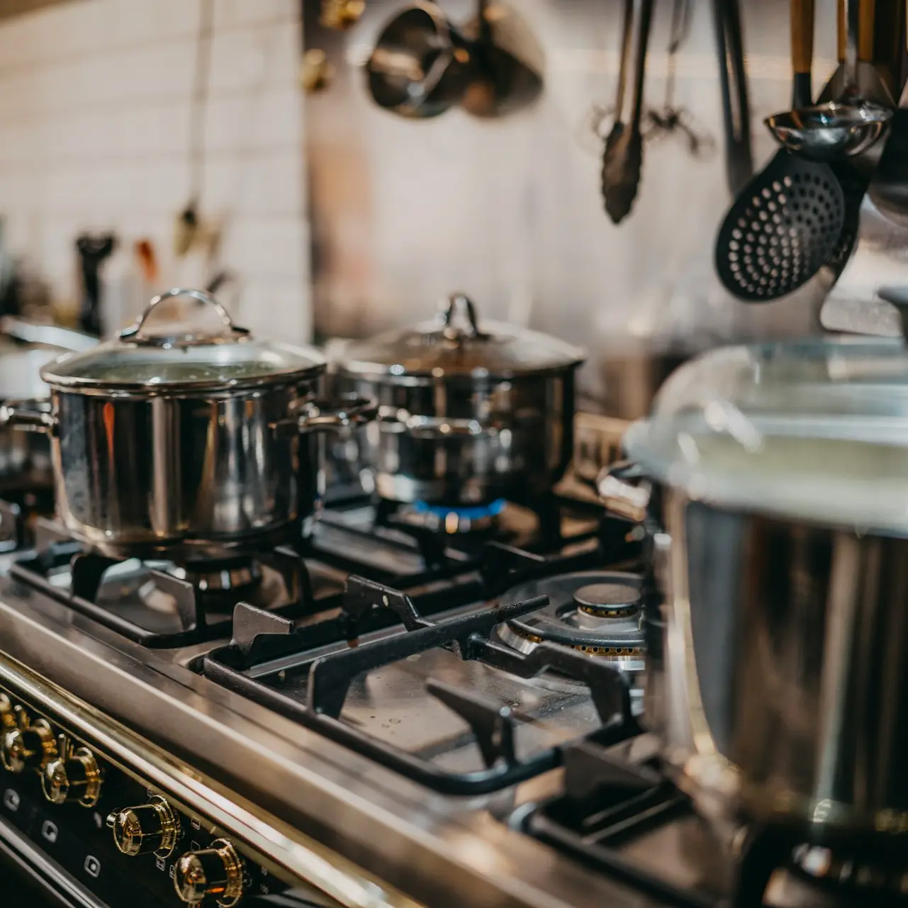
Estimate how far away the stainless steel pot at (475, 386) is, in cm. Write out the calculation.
Opposite edges: (335, 365), (580, 365)
Actual size ≈ 27.8 cm
Size in pixels = 580 - 335 = 245 px
Focal length ≈ 1120 px
Depth = focal length * actual size / size in pixels = 1120 * 27.8 / 245 = 127.1 cm
